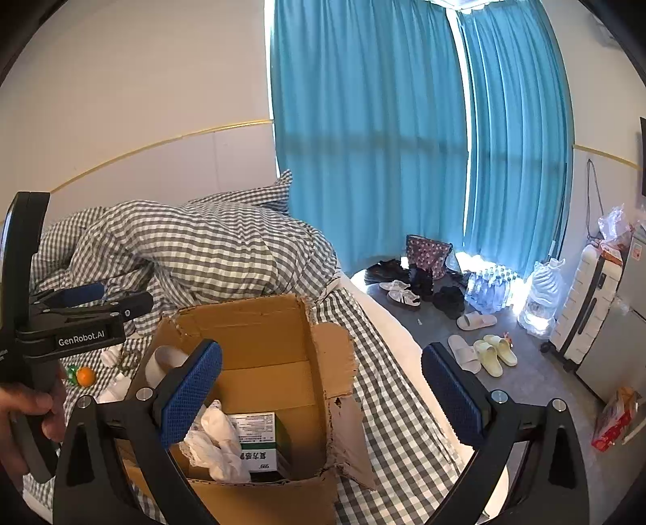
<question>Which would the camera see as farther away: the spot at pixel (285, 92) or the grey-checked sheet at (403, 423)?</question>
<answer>The farther one is the spot at pixel (285, 92).</answer>
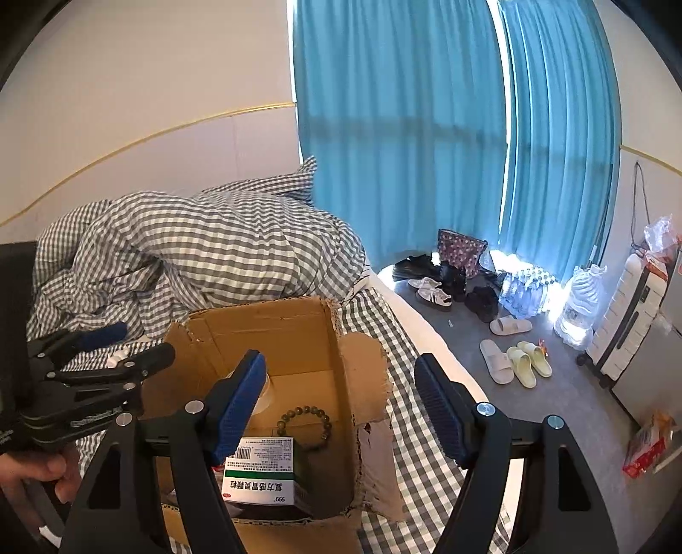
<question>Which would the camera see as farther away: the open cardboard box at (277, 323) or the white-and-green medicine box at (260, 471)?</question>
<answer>The farther one is the open cardboard box.</answer>
